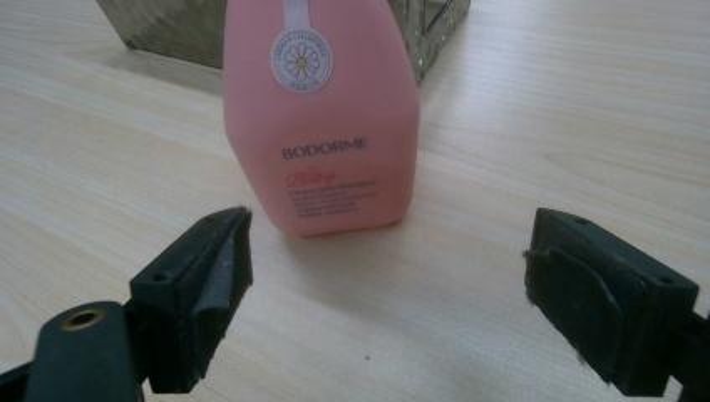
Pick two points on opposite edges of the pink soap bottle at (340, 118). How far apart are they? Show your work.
Physical size ≈ 6.7 cm
Opposite edges: (225, 118), (417, 118)
Size in pixels = 417 - 225 = 192 px
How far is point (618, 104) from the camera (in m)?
0.222
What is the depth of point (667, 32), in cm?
26.4
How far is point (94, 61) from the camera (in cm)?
30.3
